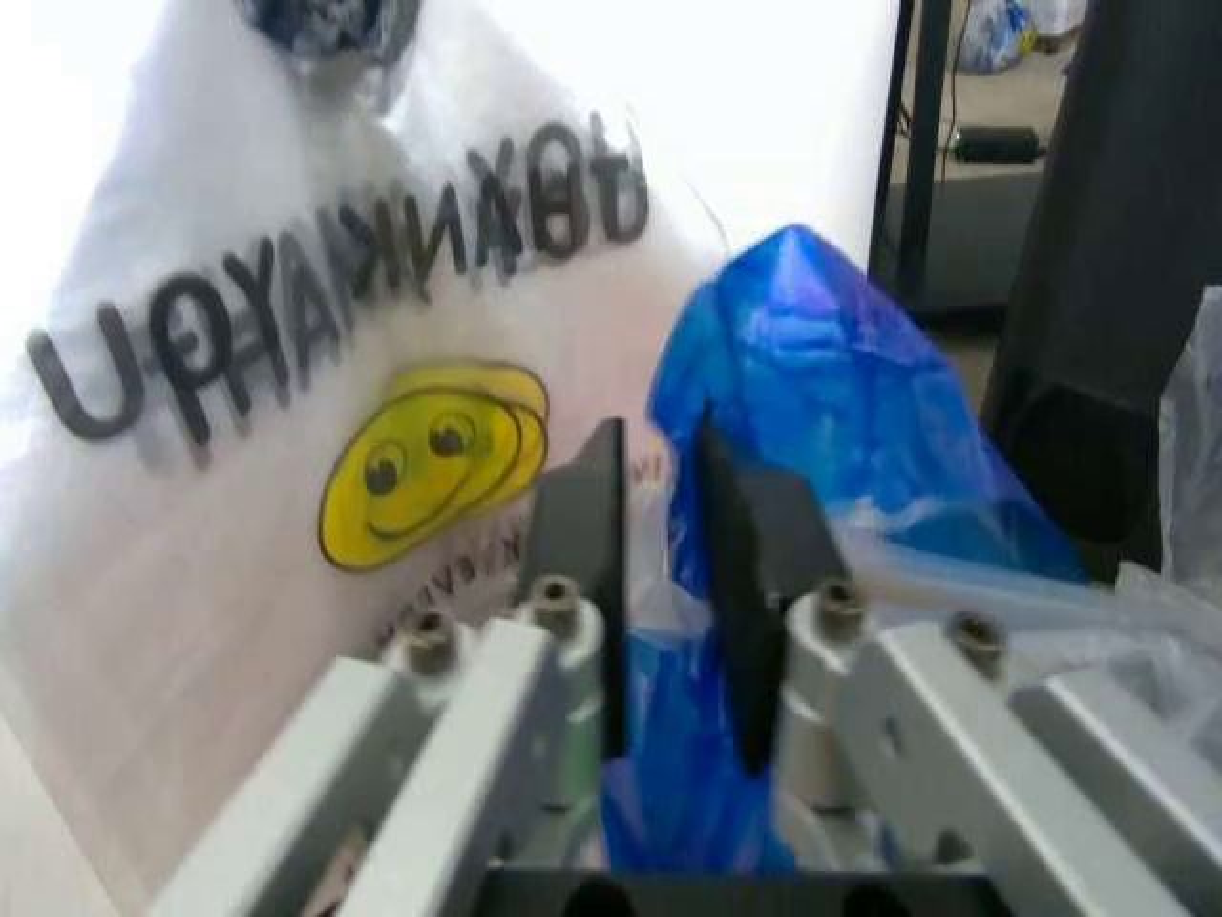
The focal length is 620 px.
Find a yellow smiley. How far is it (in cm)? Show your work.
Position in the image: (455, 440)
Edges: (323, 505), (545, 390)
Apparent size = sqrt((545 - 323)^2 + (505 - 390)^2) = 250 px
Actual size ≈ 11.3 cm
Distance = focal length * actual size / apparent size = 620 * 11.3 / 250 = 28.0 cm
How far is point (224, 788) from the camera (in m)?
0.242
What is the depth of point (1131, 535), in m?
0.630
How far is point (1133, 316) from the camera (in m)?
0.584
